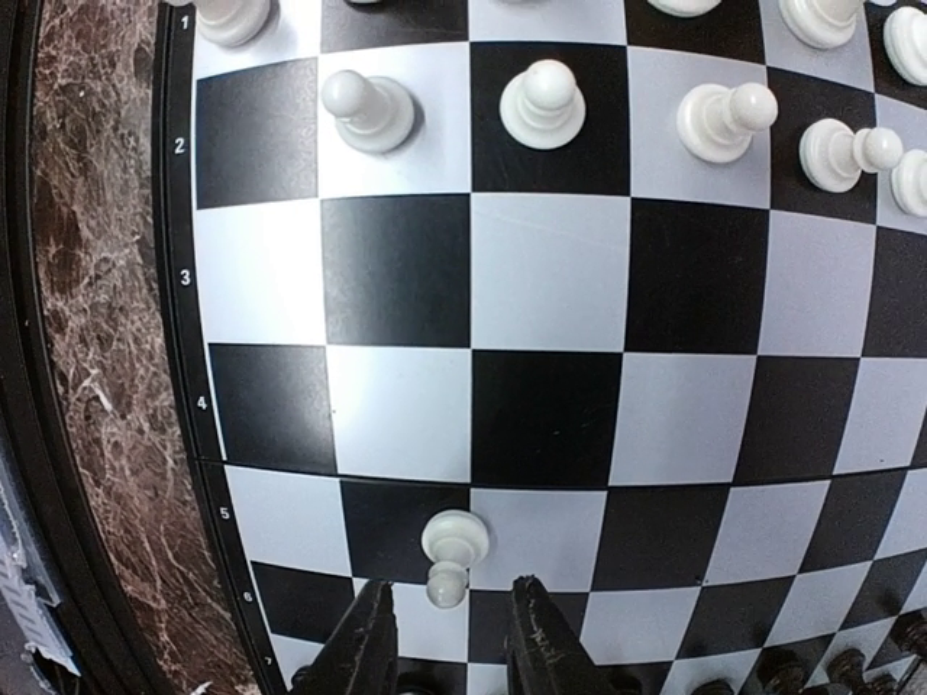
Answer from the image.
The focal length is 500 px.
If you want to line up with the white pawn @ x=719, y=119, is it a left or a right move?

right

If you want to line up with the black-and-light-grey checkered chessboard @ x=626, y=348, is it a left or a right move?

right

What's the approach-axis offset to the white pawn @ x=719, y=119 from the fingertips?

2cm

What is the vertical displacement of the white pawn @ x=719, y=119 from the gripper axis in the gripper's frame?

up 9cm

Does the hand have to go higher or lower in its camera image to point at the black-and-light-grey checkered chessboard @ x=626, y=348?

up

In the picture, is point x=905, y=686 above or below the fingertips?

below

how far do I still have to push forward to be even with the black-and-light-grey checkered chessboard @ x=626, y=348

3cm

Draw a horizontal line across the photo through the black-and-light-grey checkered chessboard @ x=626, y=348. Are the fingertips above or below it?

below

